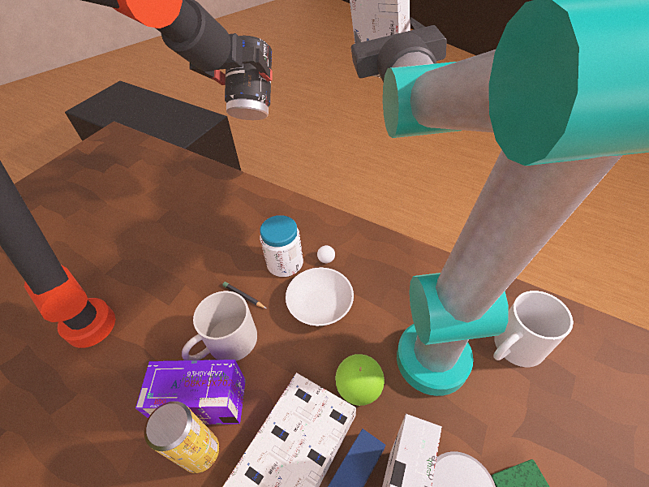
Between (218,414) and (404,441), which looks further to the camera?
(218,414)

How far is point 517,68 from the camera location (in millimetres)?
216

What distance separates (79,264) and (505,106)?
79.9 centimetres

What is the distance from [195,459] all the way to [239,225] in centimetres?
45.2

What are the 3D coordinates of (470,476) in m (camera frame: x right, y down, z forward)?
(0.155, 0.247, 0.413)

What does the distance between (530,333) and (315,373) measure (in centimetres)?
31.4

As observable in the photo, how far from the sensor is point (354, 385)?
1.738 ft

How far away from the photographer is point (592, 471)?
1.660 ft

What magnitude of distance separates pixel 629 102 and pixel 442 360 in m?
0.419

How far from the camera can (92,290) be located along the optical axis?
0.720 metres

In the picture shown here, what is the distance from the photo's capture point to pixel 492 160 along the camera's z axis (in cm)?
207.7

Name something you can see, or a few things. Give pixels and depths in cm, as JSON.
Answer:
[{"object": "mug", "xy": [222, 322], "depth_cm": 66.2}, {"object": "box", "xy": [195, 389], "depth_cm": 51.7}, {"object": "bowl", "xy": [320, 296], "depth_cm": 68.8}, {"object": "ball", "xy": [326, 254], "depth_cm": 71.5}]

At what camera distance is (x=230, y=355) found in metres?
0.604

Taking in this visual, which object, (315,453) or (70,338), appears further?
(70,338)

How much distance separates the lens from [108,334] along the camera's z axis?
0.655m

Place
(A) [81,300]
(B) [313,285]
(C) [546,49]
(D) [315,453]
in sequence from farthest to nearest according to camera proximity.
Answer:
(B) [313,285]
(A) [81,300]
(D) [315,453]
(C) [546,49]

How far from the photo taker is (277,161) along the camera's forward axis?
7.036 ft

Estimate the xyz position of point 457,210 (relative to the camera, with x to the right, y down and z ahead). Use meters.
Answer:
(0.631, -0.156, 1.851)
